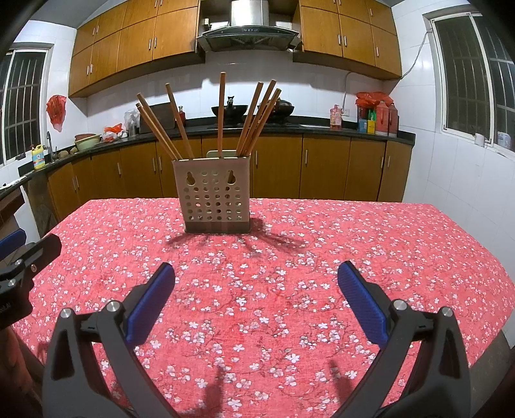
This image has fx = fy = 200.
the utensil holder real width: 12.8cm
nearest to cam (the pale wooden chopstick located at x=247, y=123|the utensil holder): The pale wooden chopstick
